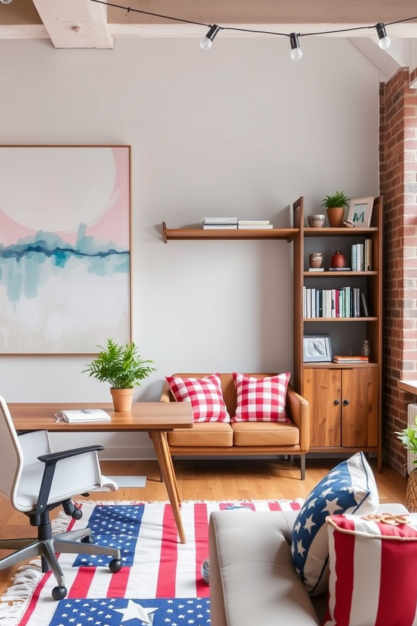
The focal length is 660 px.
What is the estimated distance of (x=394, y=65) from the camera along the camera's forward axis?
5.12 metres

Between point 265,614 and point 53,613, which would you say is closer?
point 265,614

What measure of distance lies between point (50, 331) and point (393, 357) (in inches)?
106

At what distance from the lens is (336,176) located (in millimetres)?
5473

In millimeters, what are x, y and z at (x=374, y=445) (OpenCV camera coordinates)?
(1275, 1015, 5083)

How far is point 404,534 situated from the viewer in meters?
1.47

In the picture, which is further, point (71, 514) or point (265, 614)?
point (71, 514)

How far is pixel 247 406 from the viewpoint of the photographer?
5.00m

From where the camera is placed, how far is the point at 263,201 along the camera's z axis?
5428mm

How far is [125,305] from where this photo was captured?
529cm

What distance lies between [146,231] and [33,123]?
1229mm

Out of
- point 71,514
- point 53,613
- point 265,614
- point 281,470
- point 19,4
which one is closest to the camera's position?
point 265,614

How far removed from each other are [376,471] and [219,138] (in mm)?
2884

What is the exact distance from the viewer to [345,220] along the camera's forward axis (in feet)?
17.4

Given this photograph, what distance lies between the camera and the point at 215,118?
17.8 ft

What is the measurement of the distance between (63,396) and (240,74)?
293 centimetres

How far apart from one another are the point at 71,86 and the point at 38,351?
6.89 feet

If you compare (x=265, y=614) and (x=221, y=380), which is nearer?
(x=265, y=614)

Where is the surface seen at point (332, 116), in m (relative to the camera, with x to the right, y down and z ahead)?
(0.99, -1.56, 5.47)

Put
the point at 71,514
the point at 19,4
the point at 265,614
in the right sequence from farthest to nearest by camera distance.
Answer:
the point at 19,4 → the point at 71,514 → the point at 265,614

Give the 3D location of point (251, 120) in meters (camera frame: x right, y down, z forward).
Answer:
(0.34, -1.53, 5.44)

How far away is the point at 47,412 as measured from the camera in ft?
12.5

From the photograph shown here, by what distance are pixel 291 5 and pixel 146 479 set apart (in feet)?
10.6
